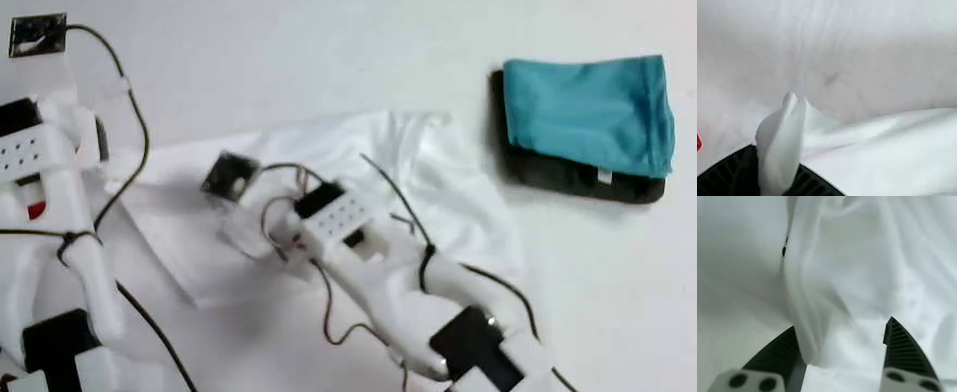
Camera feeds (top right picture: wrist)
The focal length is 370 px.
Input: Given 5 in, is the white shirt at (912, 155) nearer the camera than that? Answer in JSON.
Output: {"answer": false}
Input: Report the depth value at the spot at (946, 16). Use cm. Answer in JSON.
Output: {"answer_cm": 20.7}
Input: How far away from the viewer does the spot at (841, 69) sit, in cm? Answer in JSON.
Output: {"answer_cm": 20.5}
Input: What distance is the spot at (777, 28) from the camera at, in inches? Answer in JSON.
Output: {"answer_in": 8.0}
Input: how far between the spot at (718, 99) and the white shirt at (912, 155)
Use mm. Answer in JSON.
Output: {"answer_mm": 107}
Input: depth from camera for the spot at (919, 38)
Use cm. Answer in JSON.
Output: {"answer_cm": 20.7}
